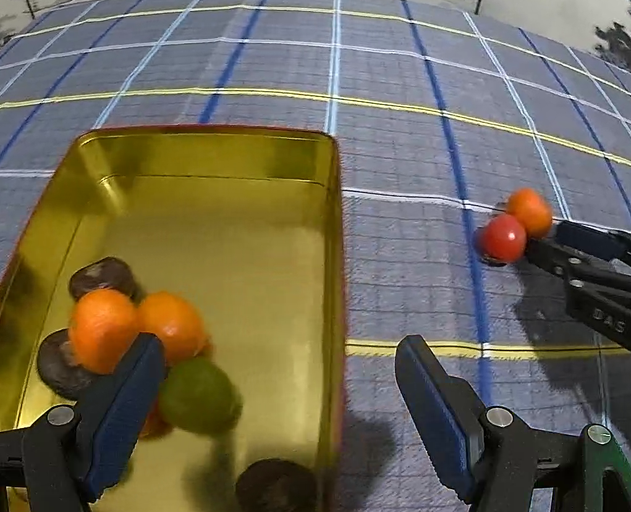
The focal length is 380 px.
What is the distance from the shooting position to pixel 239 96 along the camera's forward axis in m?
0.312

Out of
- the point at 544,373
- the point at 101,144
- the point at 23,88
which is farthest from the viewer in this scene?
the point at 23,88

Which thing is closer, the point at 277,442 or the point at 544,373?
the point at 277,442

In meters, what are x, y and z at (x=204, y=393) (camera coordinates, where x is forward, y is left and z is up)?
(0.154, 0.047, -0.061)

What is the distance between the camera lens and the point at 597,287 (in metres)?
0.164

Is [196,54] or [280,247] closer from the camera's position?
[280,247]

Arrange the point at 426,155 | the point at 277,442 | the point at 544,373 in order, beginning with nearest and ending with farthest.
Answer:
the point at 277,442 < the point at 544,373 < the point at 426,155

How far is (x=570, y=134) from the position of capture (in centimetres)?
33.3

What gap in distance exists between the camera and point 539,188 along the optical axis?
0.282m

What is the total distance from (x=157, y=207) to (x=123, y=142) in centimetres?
5.1

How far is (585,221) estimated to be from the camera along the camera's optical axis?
0.268 meters

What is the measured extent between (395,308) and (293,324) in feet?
0.197

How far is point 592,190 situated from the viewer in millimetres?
290

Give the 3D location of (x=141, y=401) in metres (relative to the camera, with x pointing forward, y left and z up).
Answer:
(0.088, 0.045, -0.039)

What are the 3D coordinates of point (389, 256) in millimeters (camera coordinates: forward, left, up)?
(235, -47, -1)

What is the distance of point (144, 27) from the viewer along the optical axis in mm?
395

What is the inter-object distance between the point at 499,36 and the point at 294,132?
1.475 ft

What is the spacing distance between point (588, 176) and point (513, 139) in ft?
0.297

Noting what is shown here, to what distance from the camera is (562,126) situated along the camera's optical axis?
33.9 cm

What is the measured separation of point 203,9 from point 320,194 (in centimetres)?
37.3

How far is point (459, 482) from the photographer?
0.221ft

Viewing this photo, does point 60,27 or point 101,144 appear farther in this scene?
point 60,27

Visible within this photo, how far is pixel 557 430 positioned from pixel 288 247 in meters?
0.208
